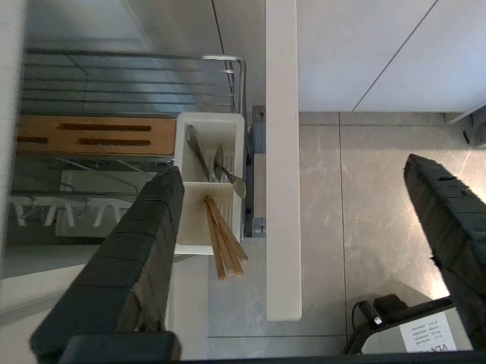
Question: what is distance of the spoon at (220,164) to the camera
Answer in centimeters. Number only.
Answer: 43.7

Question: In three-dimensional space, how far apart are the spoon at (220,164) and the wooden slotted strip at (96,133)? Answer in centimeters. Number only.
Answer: 15.6

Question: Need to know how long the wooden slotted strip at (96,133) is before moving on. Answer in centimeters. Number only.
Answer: 19.7

